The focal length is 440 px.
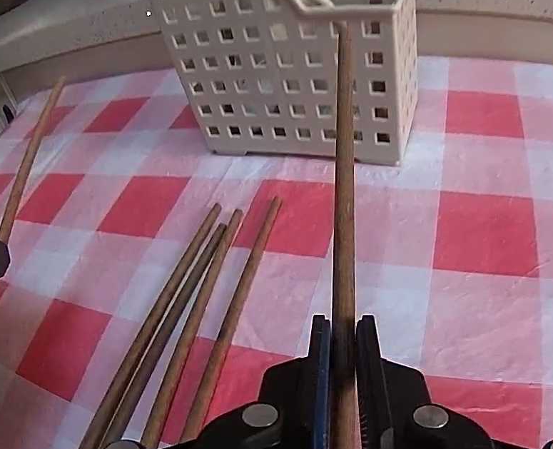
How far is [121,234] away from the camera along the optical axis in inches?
11.36

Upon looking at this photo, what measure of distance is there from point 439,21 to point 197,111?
0.210m

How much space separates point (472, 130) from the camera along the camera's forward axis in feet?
0.911

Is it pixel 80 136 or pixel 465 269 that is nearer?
pixel 465 269

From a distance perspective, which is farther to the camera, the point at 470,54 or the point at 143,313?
the point at 470,54

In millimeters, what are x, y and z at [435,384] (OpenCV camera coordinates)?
(67, 69, 172)

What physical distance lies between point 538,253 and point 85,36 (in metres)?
0.476

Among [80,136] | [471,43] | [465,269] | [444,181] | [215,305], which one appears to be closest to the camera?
[465,269]

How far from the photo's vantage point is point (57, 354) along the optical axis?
9.14 inches

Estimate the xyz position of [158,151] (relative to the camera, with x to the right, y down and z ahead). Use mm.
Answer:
(-98, -59, 348)

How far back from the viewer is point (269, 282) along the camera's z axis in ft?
0.761

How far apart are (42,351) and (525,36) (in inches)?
16.79

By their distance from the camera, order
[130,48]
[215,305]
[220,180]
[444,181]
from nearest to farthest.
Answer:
1. [215,305]
2. [444,181]
3. [220,180]
4. [130,48]

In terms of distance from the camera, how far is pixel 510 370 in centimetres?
16.5

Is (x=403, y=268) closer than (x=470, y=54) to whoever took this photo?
Yes

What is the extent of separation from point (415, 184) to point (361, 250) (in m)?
0.059

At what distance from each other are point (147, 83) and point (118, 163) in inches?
5.42

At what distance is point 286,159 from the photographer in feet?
0.979

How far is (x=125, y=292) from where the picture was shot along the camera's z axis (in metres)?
0.252

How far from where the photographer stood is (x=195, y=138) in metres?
0.346

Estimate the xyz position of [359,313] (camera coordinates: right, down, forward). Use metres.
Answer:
(0.040, 0.043, 0.206)

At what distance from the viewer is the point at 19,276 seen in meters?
0.288

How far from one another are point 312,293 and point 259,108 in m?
0.123
